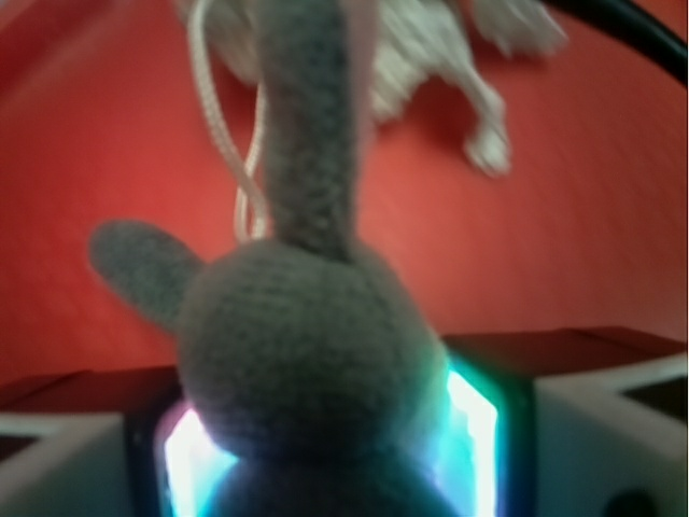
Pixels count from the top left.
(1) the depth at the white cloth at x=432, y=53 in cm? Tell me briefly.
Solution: 7.3 centimetres.
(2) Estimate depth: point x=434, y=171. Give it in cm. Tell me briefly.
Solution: I'd estimate 7.9 centimetres.
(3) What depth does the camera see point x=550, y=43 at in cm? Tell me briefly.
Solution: Somewhere near 8.2 centimetres.
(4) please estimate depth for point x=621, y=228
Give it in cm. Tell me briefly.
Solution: About 7.8 centimetres from the camera.
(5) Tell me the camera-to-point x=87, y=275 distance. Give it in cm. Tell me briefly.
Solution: About 7.5 centimetres.
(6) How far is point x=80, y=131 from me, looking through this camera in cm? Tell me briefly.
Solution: It's roughly 8.1 centimetres from the lens.
